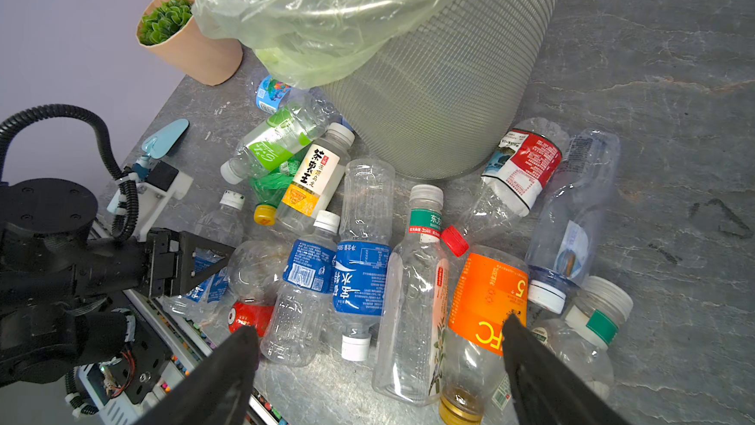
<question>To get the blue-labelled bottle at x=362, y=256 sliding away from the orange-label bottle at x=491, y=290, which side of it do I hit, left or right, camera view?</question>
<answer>right</answer>
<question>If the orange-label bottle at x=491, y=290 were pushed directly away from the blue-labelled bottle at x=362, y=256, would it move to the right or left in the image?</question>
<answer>right</answer>
